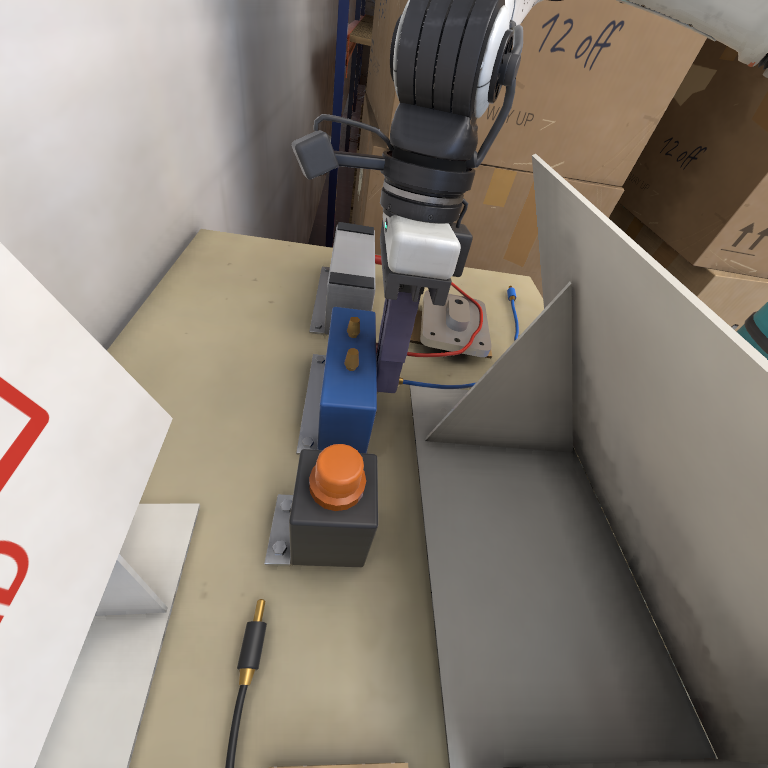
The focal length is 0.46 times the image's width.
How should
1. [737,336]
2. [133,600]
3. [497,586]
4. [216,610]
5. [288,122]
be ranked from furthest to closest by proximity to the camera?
[288,122], [497,586], [216,610], [133,600], [737,336]

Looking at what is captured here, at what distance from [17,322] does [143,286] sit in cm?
41.2

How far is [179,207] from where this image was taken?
59.1 centimetres

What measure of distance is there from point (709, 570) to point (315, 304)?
0.496 m

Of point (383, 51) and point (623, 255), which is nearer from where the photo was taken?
point (623, 255)

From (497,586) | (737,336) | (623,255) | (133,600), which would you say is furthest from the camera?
(497,586)

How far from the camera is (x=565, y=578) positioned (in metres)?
0.325

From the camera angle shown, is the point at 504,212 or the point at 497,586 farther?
the point at 504,212

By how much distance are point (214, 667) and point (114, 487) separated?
153 mm

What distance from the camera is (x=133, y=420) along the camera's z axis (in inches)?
8.05

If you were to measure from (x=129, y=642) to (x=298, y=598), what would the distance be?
11.0cm

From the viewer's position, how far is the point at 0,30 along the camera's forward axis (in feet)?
0.906

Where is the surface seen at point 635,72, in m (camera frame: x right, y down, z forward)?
(0.446, -0.552, 0.658)

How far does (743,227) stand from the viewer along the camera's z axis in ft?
2.493

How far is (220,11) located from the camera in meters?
0.675

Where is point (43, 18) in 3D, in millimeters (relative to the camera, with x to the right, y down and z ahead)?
(-286, -307, 312)

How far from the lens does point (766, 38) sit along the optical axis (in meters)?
0.319

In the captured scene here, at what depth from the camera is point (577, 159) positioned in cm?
75.2

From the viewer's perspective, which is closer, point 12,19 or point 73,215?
point 12,19

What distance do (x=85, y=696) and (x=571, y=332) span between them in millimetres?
415

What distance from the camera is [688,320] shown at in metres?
0.149

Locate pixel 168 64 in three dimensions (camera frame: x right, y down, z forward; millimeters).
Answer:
(-299, -444, 516)

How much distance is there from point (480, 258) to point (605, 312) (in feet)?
2.338
